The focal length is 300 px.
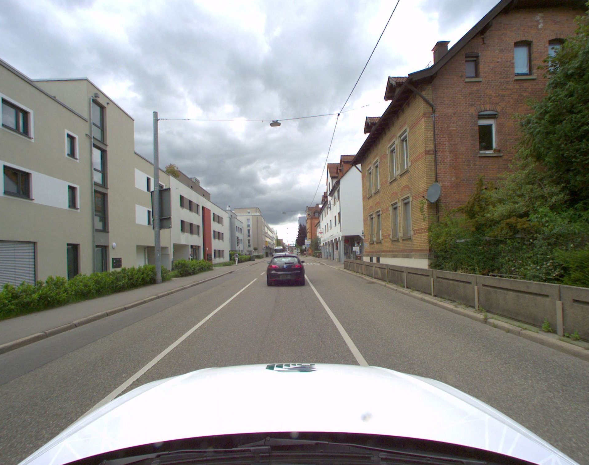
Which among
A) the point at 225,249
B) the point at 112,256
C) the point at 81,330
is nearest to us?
the point at 81,330

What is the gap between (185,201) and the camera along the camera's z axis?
114ft

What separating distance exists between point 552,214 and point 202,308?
31.0 feet

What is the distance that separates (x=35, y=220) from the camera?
13.9 metres

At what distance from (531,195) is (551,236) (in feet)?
4.98

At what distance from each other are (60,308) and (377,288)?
10.8 meters

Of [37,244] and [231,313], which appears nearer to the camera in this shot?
[231,313]

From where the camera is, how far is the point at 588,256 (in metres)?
5.98

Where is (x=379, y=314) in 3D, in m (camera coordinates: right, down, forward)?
(1.99, 1.92, 7.05)

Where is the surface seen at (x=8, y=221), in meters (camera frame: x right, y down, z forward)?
(-12.26, -0.45, 12.55)

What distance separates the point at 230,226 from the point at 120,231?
150ft

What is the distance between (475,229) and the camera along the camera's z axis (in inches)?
389

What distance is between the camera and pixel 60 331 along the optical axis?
248 inches

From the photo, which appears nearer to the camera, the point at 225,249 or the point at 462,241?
the point at 462,241

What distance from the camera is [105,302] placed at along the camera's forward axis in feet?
31.5

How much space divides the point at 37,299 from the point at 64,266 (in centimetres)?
886

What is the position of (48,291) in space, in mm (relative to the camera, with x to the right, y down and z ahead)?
(-7306, 1727, 8581)

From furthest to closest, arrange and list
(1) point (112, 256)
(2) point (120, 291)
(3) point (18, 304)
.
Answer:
(1) point (112, 256)
(2) point (120, 291)
(3) point (18, 304)

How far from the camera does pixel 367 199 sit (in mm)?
23000

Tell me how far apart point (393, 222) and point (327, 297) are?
9.51 metres

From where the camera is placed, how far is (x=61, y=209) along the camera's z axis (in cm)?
1561

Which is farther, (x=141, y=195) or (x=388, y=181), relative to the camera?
(x=141, y=195)

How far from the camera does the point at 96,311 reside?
7.99 metres
